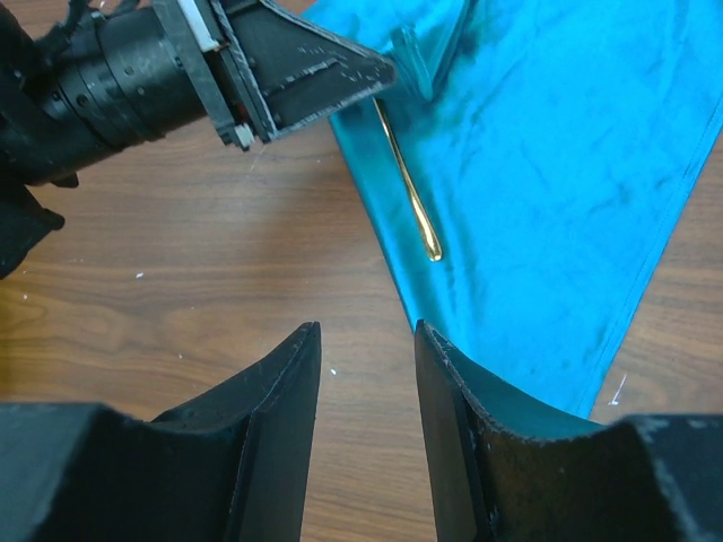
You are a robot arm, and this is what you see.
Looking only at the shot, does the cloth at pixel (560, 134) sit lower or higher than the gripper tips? The cloth at pixel (560, 134) is higher in the shot.
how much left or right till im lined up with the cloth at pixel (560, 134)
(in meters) Just about 0.138 meters to the right.
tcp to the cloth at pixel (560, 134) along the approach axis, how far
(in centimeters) 20.2 centimeters.
